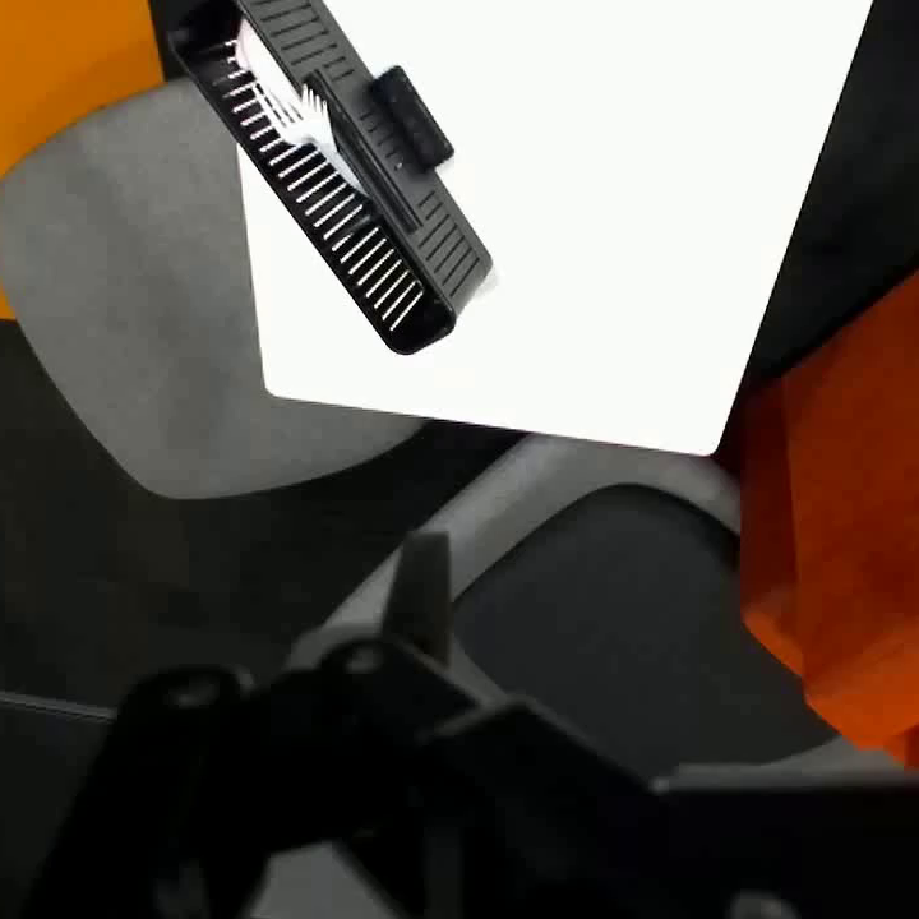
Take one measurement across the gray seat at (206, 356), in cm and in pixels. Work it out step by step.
Physical size ~ 48.7 cm
Opposite edges: (58, 134), (290, 483)
Apparent size = sqrt((290 - 58)**2 + (483 - 134)**2) = 419 px
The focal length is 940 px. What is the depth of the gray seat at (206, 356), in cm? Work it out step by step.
Distance from the camera = focal length * physical size / apparent size = 940 * 48.7 / 419 = 109.3 cm
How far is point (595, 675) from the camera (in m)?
1.245
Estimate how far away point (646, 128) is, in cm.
67.5
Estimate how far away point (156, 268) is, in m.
1.110
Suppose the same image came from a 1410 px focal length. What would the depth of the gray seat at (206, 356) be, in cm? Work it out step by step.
Distance from the camera = focal length * physical size / apparent size = 1410 * 48.7 / 419 = 163.9 cm
